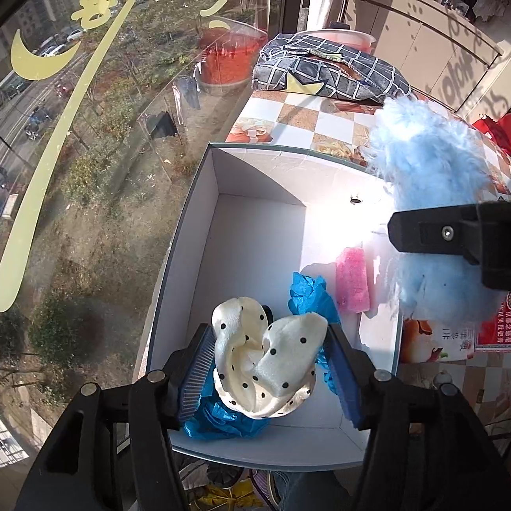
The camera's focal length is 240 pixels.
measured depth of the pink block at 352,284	23.8 centimetres
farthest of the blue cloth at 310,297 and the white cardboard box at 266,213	the white cardboard box
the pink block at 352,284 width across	3.5 centimetres
